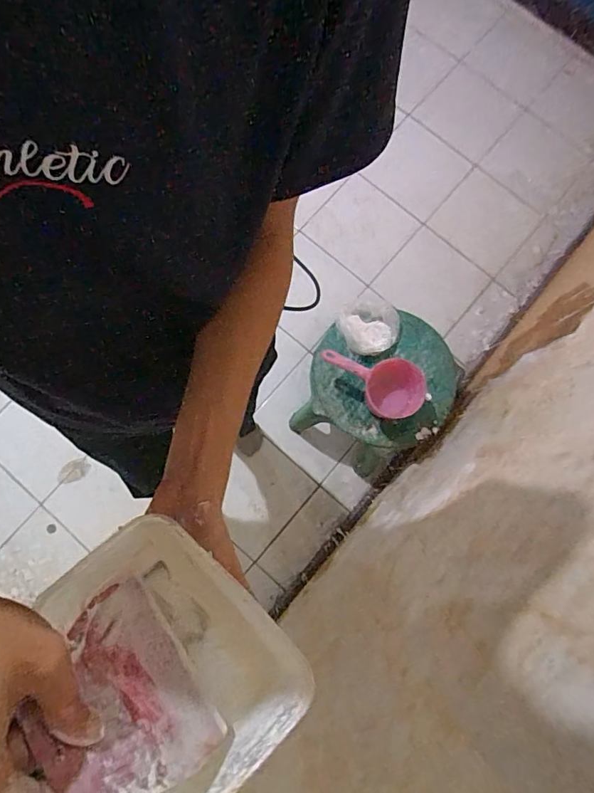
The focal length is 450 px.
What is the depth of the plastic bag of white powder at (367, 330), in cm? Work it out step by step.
Edge pixels: (336, 326), (400, 326)
Physical size ~ 16.8 cm
Apparent size = 400 - 336 = 64 px
Depth = focal length * physical size / apparent size = 450 * 16.8 / 64 = 118.1 cm
